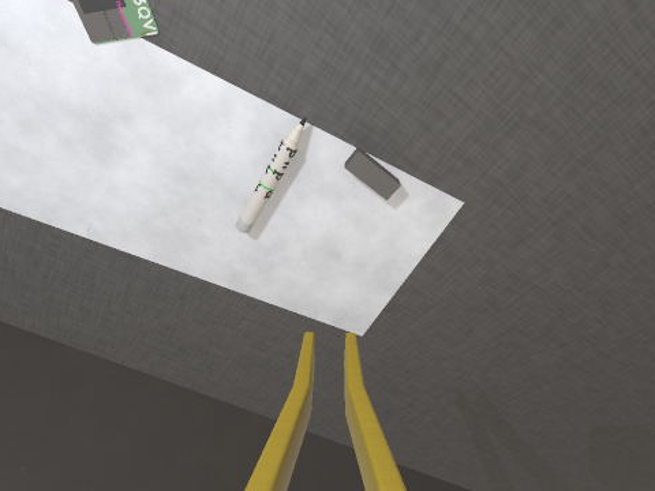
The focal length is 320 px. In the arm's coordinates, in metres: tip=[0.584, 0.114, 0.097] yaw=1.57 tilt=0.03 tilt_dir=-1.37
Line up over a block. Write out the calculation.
Block: pixel (371, 173)
Spot straight below the gripper: (339, 189)
Offset right in the picture ~ 0.028 m
Offset up in the picture ~ 0.023 m
Picture right, in the arm's axes = (cos(yaw), sin(yaw)) = (cos(1.57), sin(1.57)) = (0.001, 1.000)
Picture up, in the arm's axes = (-sin(yaw), cos(yaw)) = (-1.000, 0.001)
Move = offset right * picture right + offset up * picture up = 0.028 * (0.001, 1.000) + 0.023 * (-1.000, 0.001) = (-0.023, 0.028) m
Goal = tip + move = (0.584, 0.114) + (-0.023, 0.028) = (0.561, 0.142) m
Length of the move = sqrt((-0.023)**2 + 0.028**2) = 0.036 m
Already lined up (within 0.02 m)? 0.036 >= 0.02, so no
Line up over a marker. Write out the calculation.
Marker: pixel (270, 179)
Spot straight below the gripper: (339, 189)
Offset right in the picture ~ -0.062 m
Offset up in the picture ~ 0.014 m
Picture right, in the arm's axes = (cos(yaw), sin(yaw)) = (cos(1.57), sin(1.57)) = (0.001, 1.000)
Picture up, in the arm's axes = (-sin(yaw), cos(yaw)) = (-1.000, 0.001)
Move = offset right * picture right + offset up * picture up = -0.062 * (0.001, 1.000) + 0.014 * (-1.000, 0.001) = (-0.014, -0.062) m
Goal = tip + move = (0.584, 0.114) + (-0.014, -0.062) = (0.570, 0.052) m
Length of the move = sqrt((-0.014)**2 + (-0.062)**2) = 0.064 m
Already lined up (within 0.02 m)? 0.064 >= 0.02, so no
